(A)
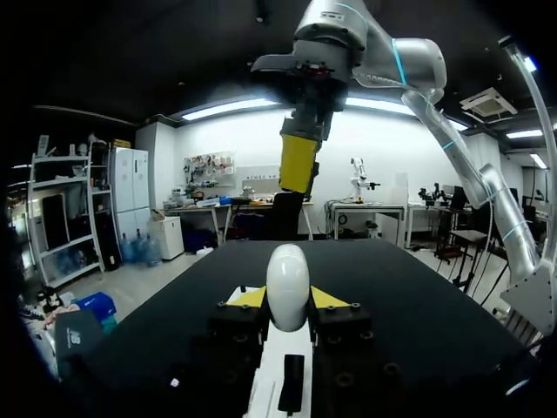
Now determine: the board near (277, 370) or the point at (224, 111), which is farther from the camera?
the point at (224, 111)
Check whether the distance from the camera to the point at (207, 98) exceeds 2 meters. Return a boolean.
true
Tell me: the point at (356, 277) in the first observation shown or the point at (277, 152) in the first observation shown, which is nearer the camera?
the point at (356, 277) in the first observation shown
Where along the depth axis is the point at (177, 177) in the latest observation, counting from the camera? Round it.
3.2 meters
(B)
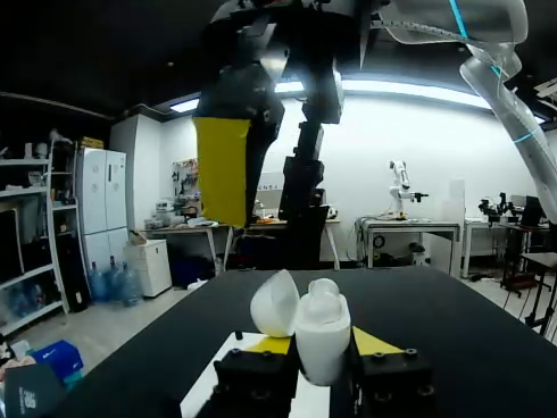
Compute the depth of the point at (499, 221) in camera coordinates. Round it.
2.0 meters
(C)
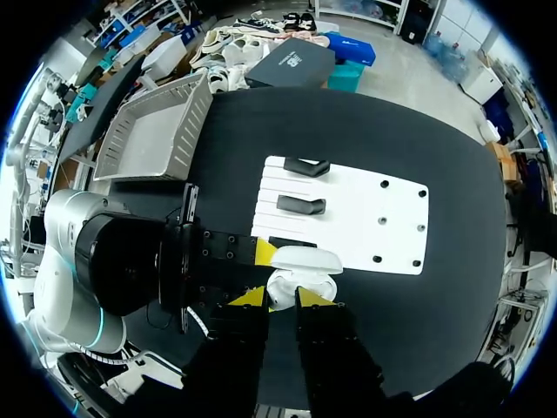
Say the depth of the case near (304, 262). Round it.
0.1 meters
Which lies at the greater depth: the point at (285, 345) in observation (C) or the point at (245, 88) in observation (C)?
the point at (245, 88) in observation (C)
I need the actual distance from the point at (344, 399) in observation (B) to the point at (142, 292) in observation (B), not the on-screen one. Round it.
2.8 meters
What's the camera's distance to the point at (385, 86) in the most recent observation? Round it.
1.1 meters
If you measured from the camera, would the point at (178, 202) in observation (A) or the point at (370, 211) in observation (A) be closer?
the point at (370, 211) in observation (A)
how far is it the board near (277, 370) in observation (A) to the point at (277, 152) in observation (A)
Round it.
3.2 meters
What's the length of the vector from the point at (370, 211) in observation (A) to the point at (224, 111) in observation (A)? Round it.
2.9 meters
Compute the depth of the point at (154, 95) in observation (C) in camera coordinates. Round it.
0.3 meters
